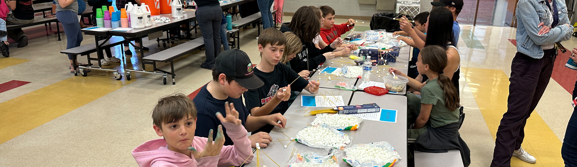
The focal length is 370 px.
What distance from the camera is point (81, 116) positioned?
12.6 feet

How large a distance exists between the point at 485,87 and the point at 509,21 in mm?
6537

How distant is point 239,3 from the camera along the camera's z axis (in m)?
7.53

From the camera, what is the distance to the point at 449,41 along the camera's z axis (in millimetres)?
3037

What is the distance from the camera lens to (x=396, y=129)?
7.05ft

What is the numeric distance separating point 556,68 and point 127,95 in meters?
6.27

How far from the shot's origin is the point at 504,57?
6582mm

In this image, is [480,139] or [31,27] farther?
[31,27]

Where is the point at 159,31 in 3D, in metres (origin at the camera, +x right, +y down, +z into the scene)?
(-1.85, -0.75, 5.31)

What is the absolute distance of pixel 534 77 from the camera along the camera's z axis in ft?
8.74

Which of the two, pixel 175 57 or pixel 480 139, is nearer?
pixel 480 139

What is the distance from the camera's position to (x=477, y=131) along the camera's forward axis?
12.0 feet

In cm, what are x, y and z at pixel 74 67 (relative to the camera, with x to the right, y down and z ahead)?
(-298, -23, 519)

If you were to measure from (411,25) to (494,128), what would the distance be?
133 cm

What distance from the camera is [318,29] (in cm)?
383

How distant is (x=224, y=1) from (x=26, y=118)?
13.4ft

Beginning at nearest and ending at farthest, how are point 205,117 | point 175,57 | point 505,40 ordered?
1. point 205,117
2. point 175,57
3. point 505,40

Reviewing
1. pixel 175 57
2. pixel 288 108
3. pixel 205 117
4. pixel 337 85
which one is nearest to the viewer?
pixel 205 117

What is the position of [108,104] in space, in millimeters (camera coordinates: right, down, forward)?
(-2030, 234, 4195)

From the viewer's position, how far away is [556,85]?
5000 mm

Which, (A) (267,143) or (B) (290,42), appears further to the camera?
(B) (290,42)

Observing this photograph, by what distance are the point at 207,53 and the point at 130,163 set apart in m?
2.88

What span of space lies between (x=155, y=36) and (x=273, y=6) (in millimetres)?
4029
